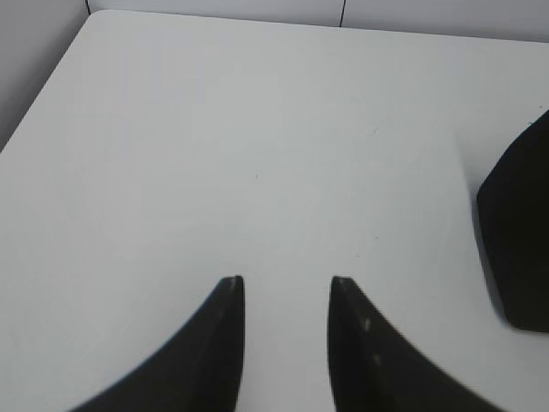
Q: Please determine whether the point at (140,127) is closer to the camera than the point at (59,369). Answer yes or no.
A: no
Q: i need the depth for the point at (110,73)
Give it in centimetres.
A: 53.1cm
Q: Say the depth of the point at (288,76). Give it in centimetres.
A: 55.6cm
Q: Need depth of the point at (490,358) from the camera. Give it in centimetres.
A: 32.5cm
